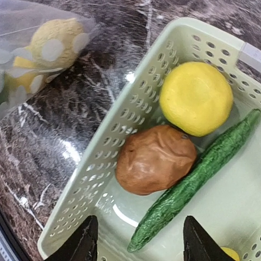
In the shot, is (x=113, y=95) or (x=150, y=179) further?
(x=113, y=95)

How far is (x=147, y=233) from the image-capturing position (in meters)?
0.188

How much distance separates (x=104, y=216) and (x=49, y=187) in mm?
106

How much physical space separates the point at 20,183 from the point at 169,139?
0.953 ft

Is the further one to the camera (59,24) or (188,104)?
(59,24)

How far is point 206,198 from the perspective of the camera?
19.1 cm

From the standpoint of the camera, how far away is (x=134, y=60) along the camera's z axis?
239mm

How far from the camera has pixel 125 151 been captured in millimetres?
181

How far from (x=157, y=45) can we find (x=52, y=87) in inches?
8.12

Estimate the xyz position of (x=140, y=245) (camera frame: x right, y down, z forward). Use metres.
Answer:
(0.010, 0.138, 0.193)

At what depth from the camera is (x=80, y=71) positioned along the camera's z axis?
0.268m

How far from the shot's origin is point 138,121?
0.196 meters

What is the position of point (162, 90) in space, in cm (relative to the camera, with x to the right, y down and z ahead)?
(3.0, -3.7, 16.9)

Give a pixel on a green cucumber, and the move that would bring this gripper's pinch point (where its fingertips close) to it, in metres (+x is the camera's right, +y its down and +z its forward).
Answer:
[199, 174], offset (0.062, -0.009, 0.077)

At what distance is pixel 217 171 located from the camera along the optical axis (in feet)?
0.567

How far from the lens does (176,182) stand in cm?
18.1

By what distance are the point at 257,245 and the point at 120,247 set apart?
0.571 ft

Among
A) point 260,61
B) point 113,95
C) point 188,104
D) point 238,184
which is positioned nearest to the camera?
point 260,61
